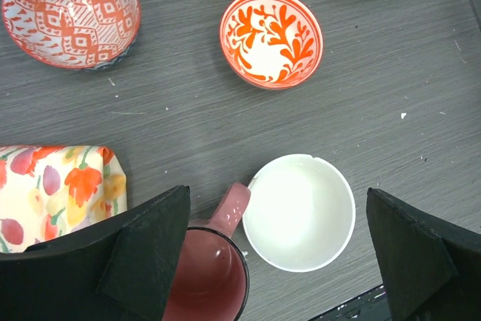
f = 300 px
**Question:** If a tag for the gripper must sit beside it facing away from the pink cup, should it go on the gripper's right or left side?
**Answer:** Right.

**Question:** To protect a centred gripper from the orange floral cloth located at (57, 185), on which side should a bumper pad go, right or left?
**Answer:** Left.

